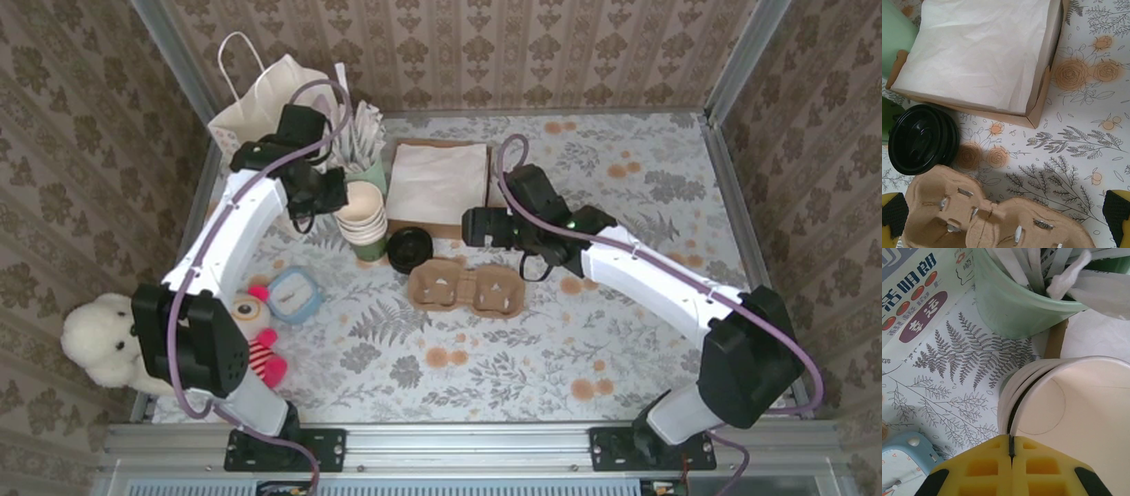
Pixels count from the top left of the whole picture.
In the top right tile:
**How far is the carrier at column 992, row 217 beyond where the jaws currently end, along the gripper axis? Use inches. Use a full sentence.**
Along the gripper's pointing direction, the carrier at column 992, row 217 lies ahead of the fingertips by 3.2 in.

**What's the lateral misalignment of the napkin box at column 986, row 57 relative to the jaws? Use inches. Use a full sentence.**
To line the gripper up with the napkin box at column 986, row 57, it needs to move 0.8 in to the left.

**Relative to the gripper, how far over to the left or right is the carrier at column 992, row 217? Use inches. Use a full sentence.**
For the fingers to line up with the carrier at column 992, row 217, the hand should shift 0.5 in to the left.

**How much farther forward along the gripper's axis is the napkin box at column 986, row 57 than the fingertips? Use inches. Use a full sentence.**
Ignoring sideways offset, the napkin box at column 986, row 57 is ahead of the fingertips along the tool axis by 7.5 in.

